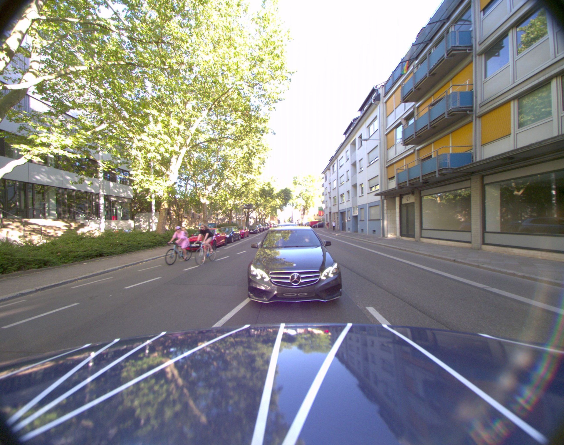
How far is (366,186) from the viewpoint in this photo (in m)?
21.0

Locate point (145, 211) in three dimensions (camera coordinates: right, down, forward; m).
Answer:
(-28.72, -2.80, 41.24)

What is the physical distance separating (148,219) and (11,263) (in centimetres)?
3488

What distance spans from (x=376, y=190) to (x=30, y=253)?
2224 centimetres

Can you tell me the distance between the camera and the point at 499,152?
806 cm

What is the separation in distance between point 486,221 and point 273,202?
57.7 metres

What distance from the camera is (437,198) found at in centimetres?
1277

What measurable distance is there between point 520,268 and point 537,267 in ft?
1.55

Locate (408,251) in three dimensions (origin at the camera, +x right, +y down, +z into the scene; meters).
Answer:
(6.64, 1.40, 10.50)

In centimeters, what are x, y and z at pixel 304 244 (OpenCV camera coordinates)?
(60, 55, 563)

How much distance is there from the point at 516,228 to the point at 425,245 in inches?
258

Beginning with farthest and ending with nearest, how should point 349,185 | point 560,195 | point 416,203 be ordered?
1. point 349,185
2. point 560,195
3. point 416,203

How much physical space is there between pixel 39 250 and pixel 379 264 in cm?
1406

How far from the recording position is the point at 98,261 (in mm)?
9186

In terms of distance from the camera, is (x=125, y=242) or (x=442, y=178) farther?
(x=125, y=242)

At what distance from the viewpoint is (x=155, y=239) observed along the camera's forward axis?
13.4 metres

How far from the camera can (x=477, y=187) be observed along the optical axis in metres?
8.90

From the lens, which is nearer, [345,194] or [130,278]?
[130,278]

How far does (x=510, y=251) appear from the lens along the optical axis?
7.74m

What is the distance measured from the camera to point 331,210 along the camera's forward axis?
38.6 meters

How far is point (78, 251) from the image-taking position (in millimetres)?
8628

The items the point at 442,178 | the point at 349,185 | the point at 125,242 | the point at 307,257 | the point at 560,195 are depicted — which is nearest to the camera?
the point at 307,257

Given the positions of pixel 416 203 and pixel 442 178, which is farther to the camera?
pixel 416 203
